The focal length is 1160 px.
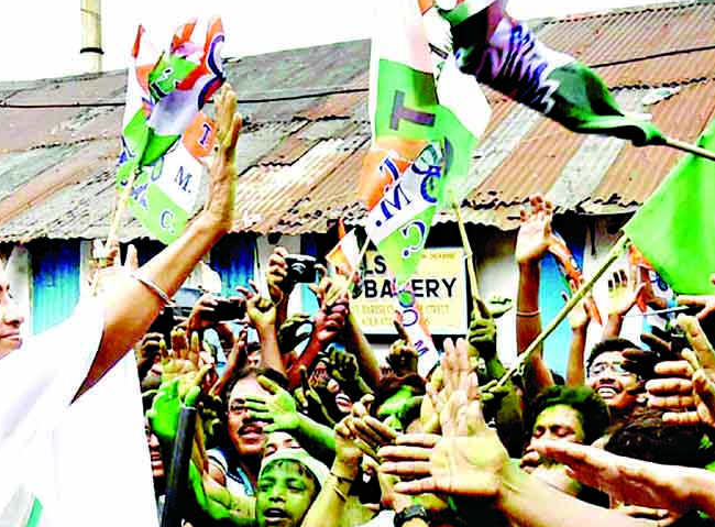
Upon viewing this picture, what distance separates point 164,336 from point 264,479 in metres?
1.91

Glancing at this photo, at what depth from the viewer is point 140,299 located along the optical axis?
7.87 ft

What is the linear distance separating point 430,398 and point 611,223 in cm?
655

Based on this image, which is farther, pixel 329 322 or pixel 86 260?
pixel 86 260

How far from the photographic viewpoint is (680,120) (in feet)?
30.5

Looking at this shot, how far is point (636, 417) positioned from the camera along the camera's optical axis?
305 cm

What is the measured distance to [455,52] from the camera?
250 cm

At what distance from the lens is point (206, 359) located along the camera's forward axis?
417 cm

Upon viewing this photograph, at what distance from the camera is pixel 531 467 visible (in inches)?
113

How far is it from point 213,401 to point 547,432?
1268mm

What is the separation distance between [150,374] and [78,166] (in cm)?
880

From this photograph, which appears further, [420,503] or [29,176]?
[29,176]

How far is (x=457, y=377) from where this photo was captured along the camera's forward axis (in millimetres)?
2218

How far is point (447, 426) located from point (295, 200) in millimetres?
8493

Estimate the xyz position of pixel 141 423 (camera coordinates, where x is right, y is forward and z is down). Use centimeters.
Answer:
(-51, 273, 38)

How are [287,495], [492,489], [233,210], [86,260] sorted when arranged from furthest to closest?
[86,260]
[287,495]
[233,210]
[492,489]

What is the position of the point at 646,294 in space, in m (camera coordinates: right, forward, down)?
(1.31, 5.33, 0.14)

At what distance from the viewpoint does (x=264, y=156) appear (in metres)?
12.0

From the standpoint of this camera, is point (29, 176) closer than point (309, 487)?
No

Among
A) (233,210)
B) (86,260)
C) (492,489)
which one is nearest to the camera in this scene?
(492,489)

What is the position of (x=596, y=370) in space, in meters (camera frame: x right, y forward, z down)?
(0.94, 4.61, 0.42)

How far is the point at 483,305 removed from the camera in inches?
173

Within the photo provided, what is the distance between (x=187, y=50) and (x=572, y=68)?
1.93 metres
